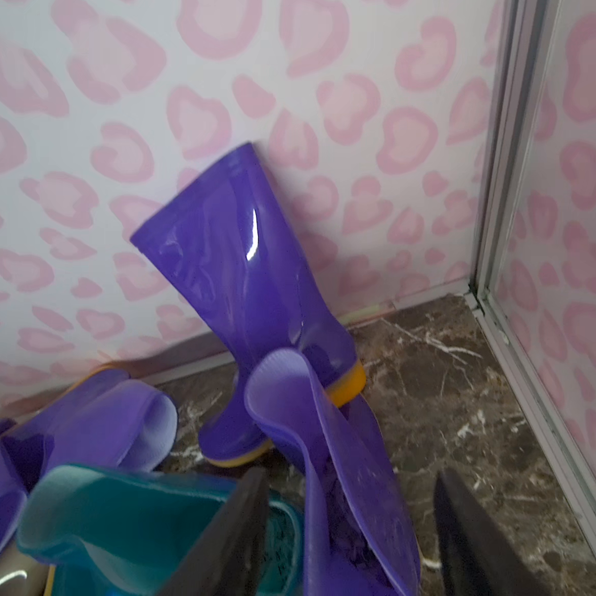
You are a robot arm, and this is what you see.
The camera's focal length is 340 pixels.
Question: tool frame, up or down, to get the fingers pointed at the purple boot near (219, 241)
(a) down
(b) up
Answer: (a)

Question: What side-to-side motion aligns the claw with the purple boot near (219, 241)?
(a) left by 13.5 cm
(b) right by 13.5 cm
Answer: (a)

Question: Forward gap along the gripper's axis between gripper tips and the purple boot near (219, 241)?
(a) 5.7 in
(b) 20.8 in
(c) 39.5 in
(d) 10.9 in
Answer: (d)

